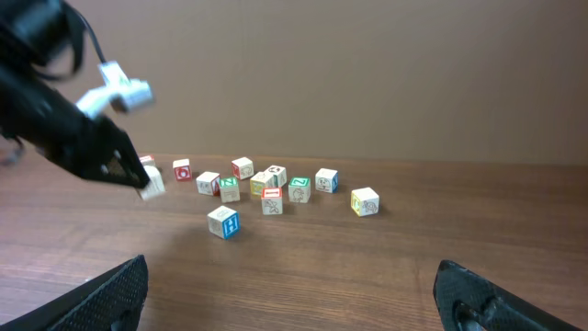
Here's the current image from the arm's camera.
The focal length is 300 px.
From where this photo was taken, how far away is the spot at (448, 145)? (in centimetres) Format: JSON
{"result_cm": 58.2}
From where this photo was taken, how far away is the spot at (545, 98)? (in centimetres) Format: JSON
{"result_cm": 51.5}
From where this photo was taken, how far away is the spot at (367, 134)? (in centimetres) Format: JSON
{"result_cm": 60.2}
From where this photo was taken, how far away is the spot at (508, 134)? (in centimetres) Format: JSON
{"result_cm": 55.2}
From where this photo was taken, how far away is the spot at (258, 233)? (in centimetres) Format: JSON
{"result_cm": 41.5}
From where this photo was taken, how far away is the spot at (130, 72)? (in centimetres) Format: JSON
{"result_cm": 63.2}
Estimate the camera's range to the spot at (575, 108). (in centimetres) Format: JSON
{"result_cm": 51.3}
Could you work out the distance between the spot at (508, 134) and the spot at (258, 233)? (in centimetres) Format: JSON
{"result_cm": 49.6}
